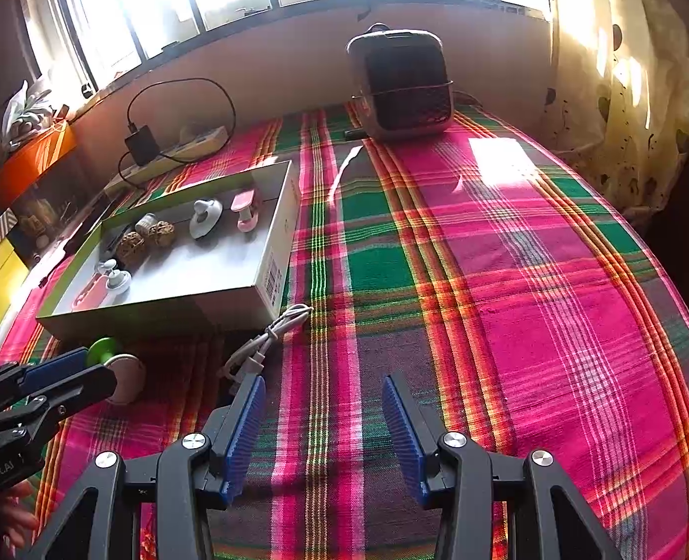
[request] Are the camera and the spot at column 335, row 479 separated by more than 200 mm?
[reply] no
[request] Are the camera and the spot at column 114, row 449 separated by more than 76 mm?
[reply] yes
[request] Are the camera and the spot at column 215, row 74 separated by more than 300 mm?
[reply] yes
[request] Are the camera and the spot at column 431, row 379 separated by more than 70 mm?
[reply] yes
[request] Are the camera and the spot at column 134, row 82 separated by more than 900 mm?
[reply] no
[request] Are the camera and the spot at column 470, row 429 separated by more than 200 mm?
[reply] no
